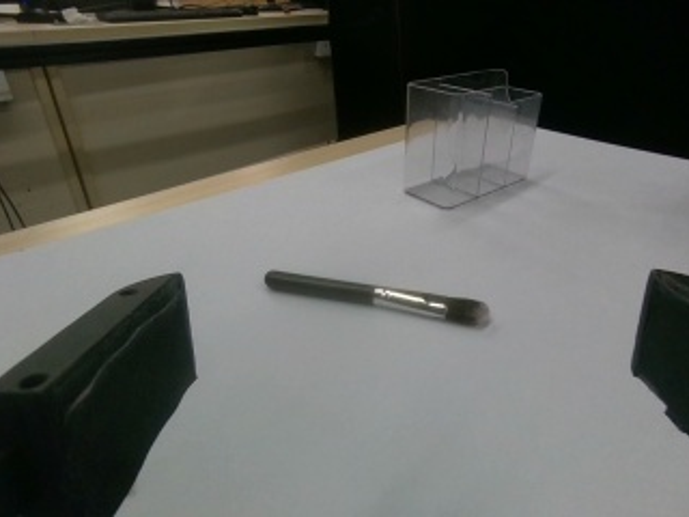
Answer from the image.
Checking: how far is the organizer located at (470, 134) from my camera right now (mm)? A rough figure will do. Write numbers in words.
Answer:
Three hundred eighty-four millimetres
Which of the two, the makeup brush located at (373, 294) or the spot at (612, 216), is further from the camera?
Answer:
The spot at (612, 216)
Quick one: the spot at (653, 261) or the spot at (255, 115), which is farther out from the camera?
Answer:
The spot at (255, 115)
Need the farther of the spot at (289, 57) and the spot at (541, 410) from the camera.
Answer:
The spot at (289, 57)
Which is the more distant of the spot at (128, 324) and the spot at (440, 121)?
Answer:
The spot at (440, 121)
